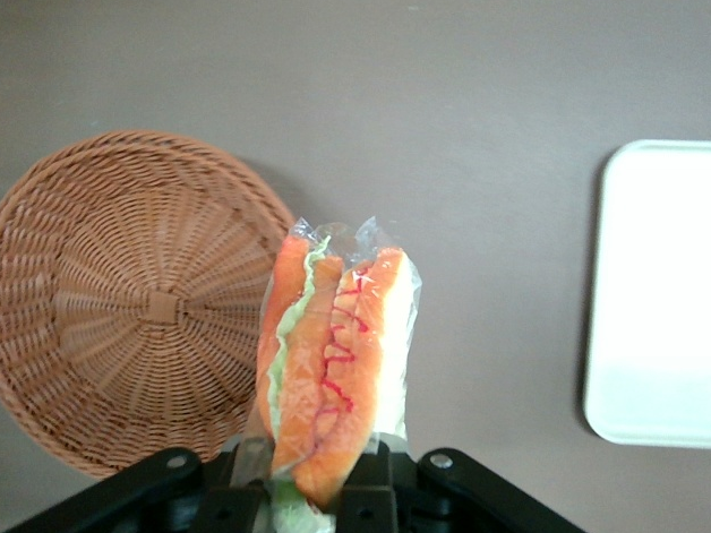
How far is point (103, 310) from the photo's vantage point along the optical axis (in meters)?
0.39

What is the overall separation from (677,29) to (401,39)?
230mm

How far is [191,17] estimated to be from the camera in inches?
15.16

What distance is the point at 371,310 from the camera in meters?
0.13

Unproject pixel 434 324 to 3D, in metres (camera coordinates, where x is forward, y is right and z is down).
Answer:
(0.397, 0.071, 0.052)

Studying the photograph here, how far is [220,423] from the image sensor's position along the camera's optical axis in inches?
15.27

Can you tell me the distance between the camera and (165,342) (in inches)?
15.47

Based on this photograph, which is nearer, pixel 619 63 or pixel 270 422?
pixel 270 422

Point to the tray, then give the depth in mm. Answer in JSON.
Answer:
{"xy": [654, 293], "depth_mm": 383}

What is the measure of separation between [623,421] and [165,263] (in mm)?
433

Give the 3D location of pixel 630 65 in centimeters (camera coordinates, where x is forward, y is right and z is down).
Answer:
(37.2, 23.3, -17.1)

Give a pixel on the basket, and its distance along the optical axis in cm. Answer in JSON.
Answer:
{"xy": [128, 301], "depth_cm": 39.1}

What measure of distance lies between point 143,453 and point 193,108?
1.009 ft

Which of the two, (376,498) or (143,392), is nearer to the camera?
(376,498)

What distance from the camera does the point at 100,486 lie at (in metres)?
0.10

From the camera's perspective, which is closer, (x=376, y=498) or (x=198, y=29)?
(x=376, y=498)

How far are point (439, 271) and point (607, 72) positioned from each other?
0.22 m

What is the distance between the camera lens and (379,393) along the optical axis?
0.386ft

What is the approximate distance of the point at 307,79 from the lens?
0.39m
